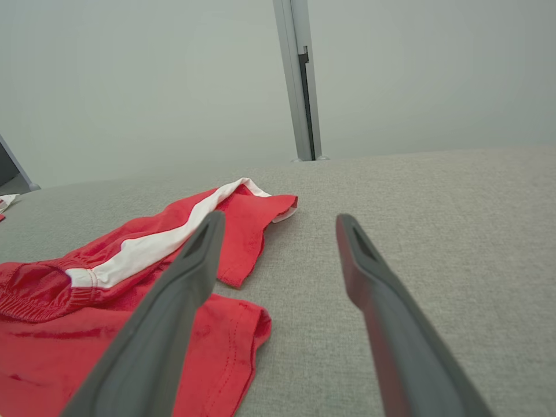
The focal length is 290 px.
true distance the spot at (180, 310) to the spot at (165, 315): 4 mm
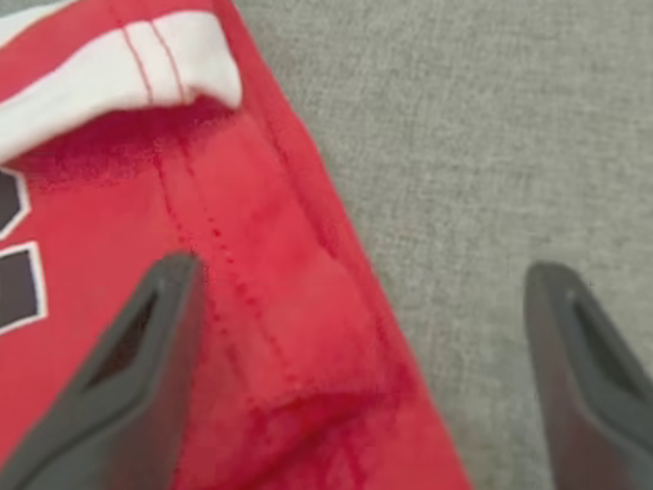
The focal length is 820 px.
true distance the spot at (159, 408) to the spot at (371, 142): 91 mm
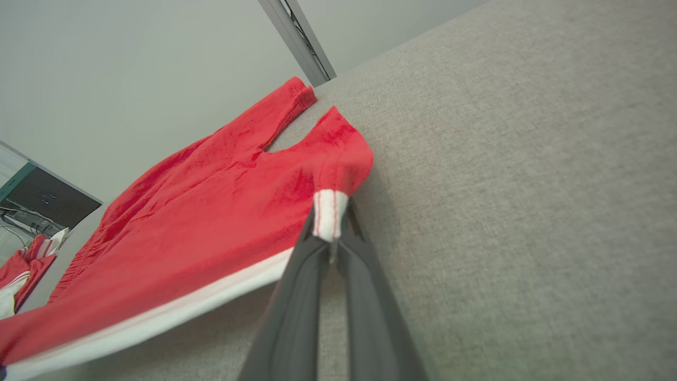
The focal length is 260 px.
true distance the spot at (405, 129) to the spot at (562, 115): 86 mm
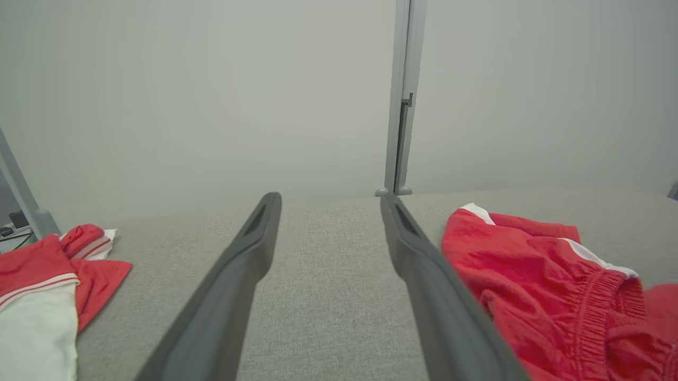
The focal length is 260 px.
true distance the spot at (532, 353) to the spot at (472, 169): 667 mm
